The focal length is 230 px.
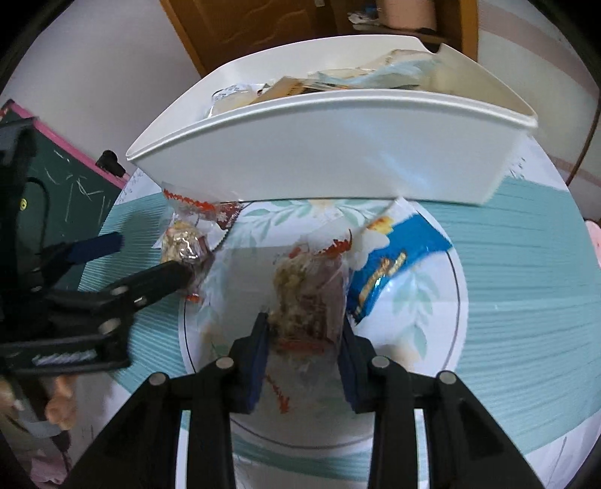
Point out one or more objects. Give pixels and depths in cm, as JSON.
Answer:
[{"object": "blue packet", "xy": [394, 259], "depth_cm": 11.4}, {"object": "white bin", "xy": [338, 150], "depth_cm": 12.2}]

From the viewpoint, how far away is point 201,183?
6.76 inches

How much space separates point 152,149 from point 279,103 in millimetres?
105

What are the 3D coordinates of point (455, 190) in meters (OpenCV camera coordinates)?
(0.107, -0.047, 0.128)

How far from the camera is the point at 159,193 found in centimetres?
25.4

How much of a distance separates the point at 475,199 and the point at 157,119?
29.9 centimetres

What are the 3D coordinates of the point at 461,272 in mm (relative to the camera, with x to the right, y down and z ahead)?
(102, 8, 120)

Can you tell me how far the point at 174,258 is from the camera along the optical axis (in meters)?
0.14

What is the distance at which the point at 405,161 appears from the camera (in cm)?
11.8

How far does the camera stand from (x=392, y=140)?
0.11 m

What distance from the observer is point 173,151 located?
0.13m

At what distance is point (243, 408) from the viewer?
2.43 inches

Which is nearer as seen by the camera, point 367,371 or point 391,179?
point 367,371

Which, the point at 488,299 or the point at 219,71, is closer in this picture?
the point at 488,299

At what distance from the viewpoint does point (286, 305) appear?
0.10 metres

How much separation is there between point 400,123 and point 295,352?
0.404 feet

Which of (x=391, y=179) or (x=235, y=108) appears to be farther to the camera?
(x=235, y=108)

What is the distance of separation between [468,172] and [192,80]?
150.6 cm
